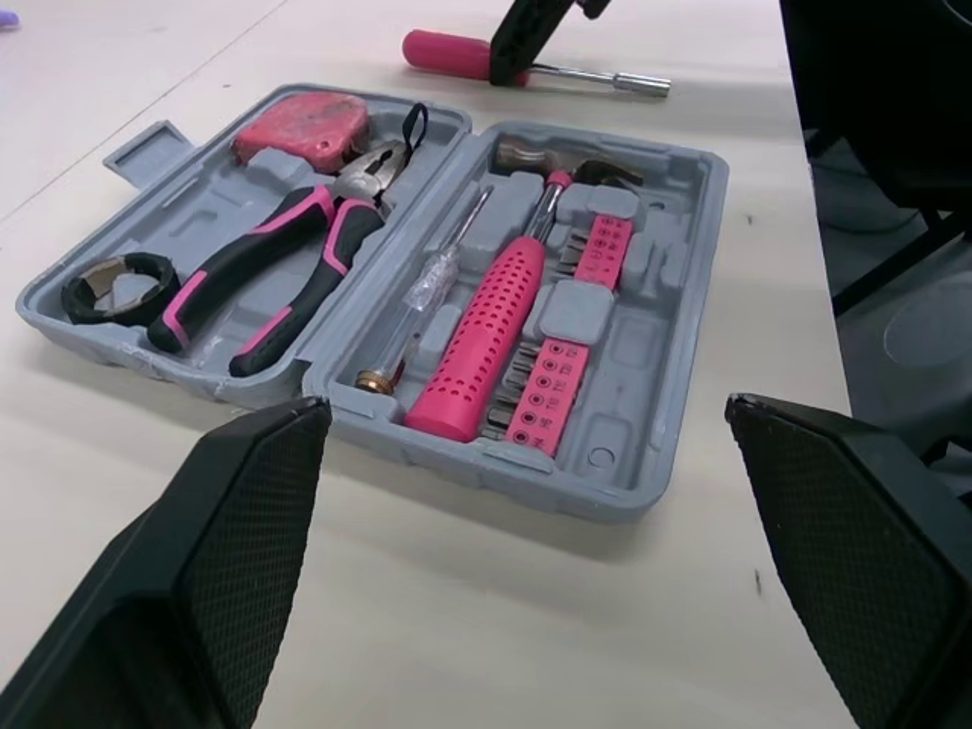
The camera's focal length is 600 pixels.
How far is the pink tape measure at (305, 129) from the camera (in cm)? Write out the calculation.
Physical size ≈ 6.1 cm
Edge pixels: (249, 123), (365, 136)
Apparent size = sqrt((365 - 249)^2 + (136 - 123)^2) = 117 px
Depth = focal length * physical size / apparent size = 600 * 6.1 / 117 = 31.3 cm
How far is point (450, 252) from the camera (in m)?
0.241
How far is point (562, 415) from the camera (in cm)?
18.7
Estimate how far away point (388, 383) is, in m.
0.201
